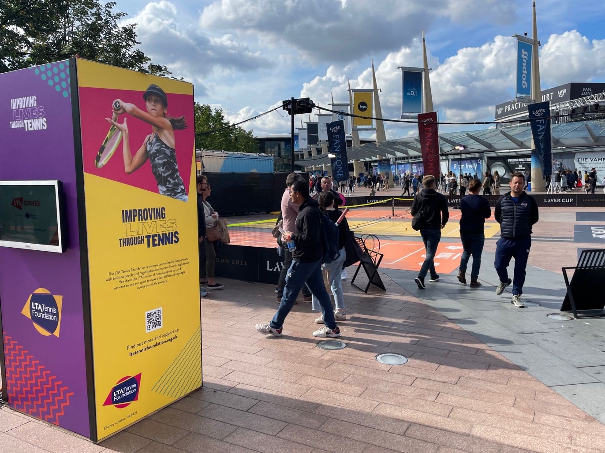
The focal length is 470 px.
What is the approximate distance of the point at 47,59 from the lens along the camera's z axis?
13.8 m

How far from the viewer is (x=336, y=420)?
3521 millimetres

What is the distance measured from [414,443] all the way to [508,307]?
13.7ft

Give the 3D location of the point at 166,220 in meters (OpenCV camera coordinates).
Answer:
(-1.03, -0.05, 3.56)

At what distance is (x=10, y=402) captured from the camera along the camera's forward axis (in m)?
3.70

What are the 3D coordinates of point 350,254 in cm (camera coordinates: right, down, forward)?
(69, 41, 670)

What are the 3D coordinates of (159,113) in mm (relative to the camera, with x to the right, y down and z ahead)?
(-1046, -824, 3435)

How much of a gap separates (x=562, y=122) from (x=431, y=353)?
45934 millimetres

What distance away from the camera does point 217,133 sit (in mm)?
57616

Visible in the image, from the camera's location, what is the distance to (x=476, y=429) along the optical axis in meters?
3.38

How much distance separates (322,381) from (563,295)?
200 inches

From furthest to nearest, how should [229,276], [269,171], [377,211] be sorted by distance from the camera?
[269,171], [377,211], [229,276]

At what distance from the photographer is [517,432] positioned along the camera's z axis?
3.33 meters

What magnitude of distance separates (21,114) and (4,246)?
100cm

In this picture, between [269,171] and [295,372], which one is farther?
[269,171]

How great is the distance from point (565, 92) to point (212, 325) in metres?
73.9

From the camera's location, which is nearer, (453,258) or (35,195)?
(35,195)

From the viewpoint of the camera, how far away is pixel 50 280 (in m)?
3.26

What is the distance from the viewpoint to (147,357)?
348 centimetres

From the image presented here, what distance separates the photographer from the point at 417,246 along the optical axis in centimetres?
1300

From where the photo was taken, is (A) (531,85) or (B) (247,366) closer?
(B) (247,366)

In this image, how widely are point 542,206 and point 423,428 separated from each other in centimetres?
2466

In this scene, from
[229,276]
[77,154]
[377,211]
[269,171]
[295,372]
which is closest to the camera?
[77,154]
